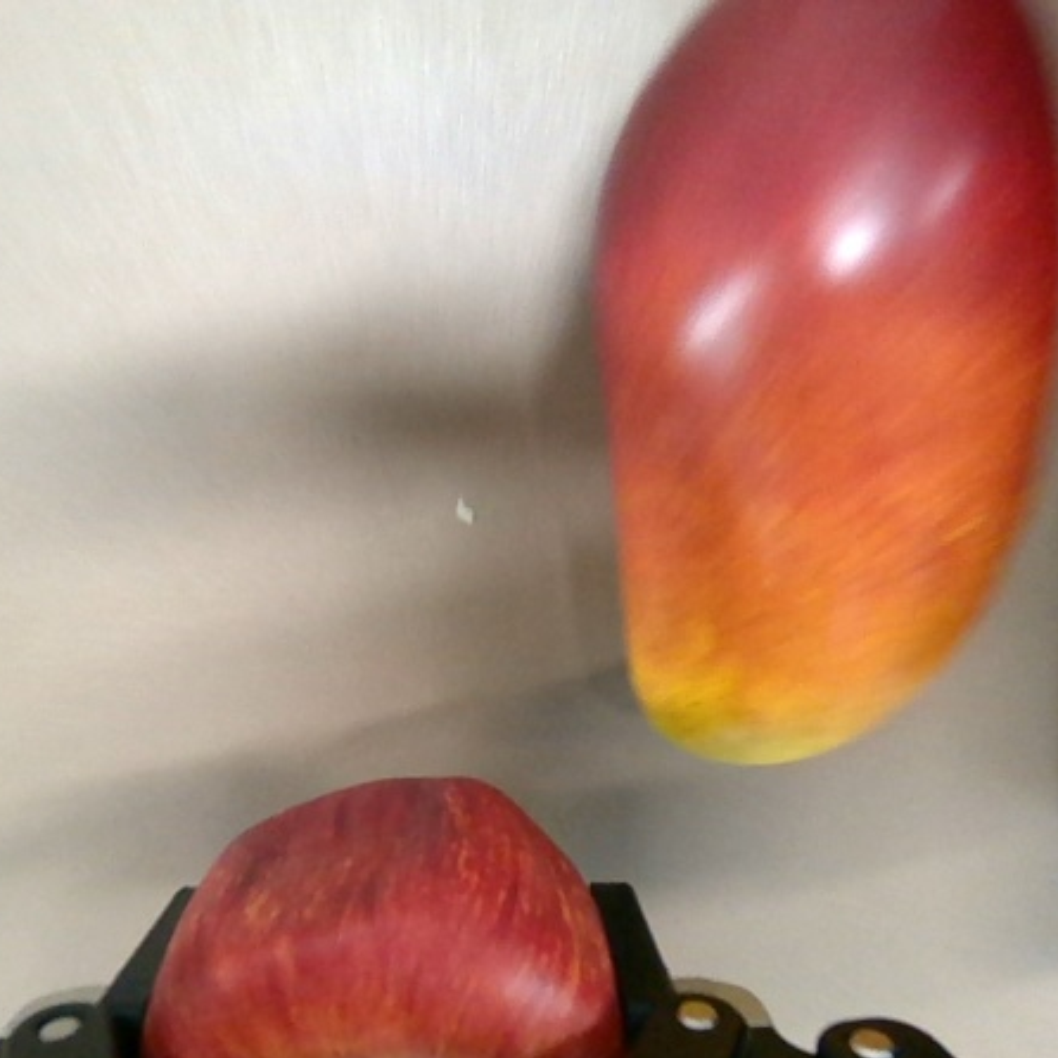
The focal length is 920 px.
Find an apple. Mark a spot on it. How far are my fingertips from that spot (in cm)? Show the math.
Where the fingertips would meet: pixel (407, 927), depth ≈ 16.4 cm
Apple: pixel (387, 971), depth ≈ 11.1 cm
Ahead = object depth − fingertip depth = 11.1 − 16.4 = -5.3 cm
Right of the fingertips ≈ 0.1 cm
Down from the fingertips ≈ -1.5 cm
Distance = √(ahead² + right² + down²) = √((-5.3)² + 0.1² + (-1.5)²) = 5.5 cm
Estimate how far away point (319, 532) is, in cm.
17.2
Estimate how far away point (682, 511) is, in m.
0.126
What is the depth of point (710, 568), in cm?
12.7
